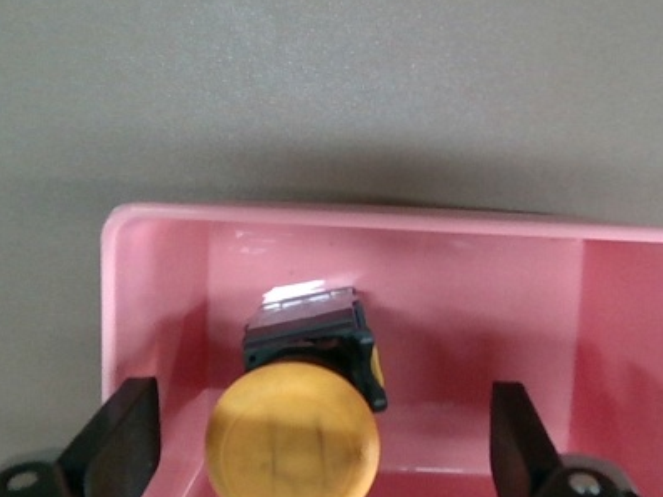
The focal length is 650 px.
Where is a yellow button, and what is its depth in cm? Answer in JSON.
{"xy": [293, 441], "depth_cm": 13.8}
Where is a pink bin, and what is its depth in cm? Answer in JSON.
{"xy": [597, 316], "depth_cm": 20.8}
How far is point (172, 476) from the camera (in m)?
0.19
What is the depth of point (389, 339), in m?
0.22
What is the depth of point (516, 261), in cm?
21.8
